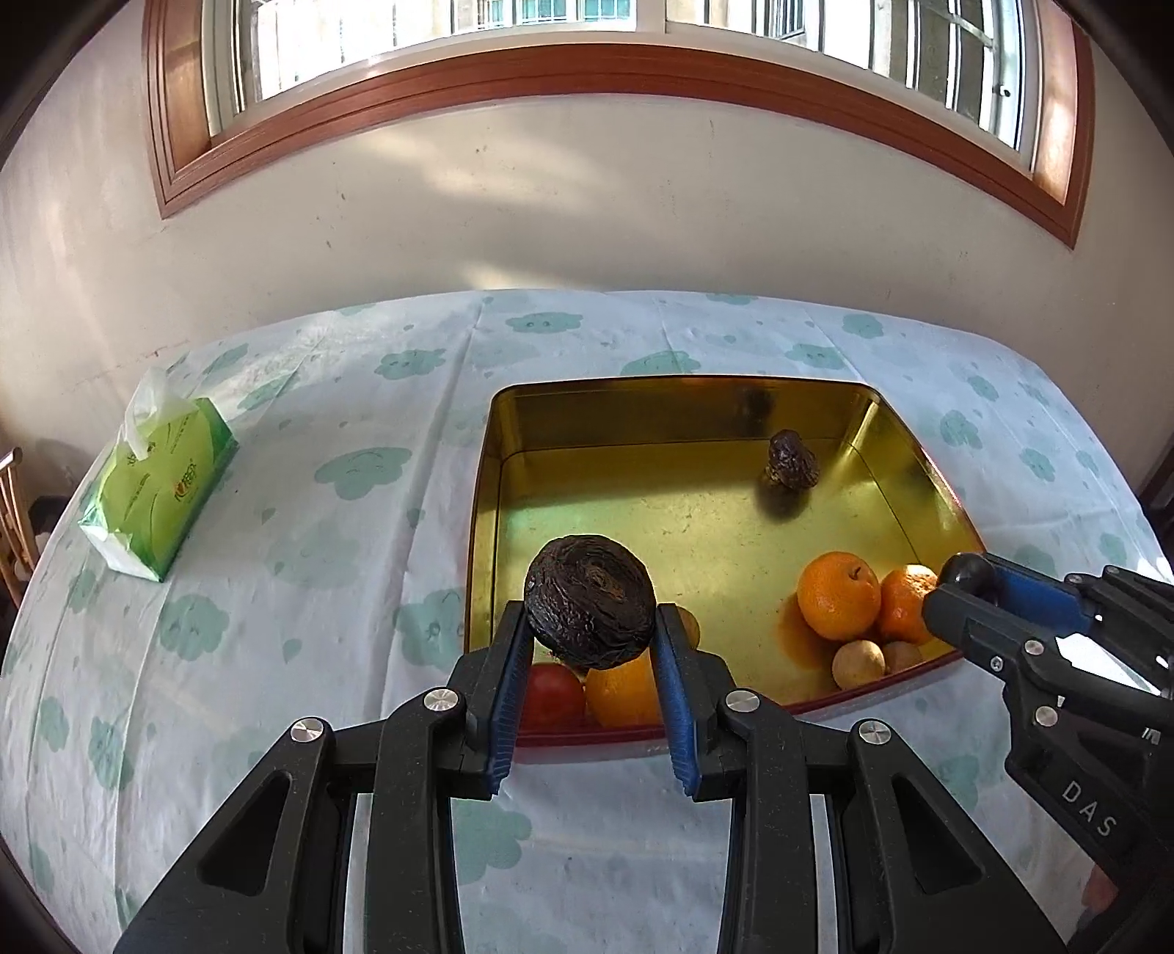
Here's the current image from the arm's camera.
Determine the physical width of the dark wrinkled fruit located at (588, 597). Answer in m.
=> 0.033 m
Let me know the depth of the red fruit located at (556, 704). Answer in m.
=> 0.148 m
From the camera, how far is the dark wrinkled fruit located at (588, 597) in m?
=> 0.107 m
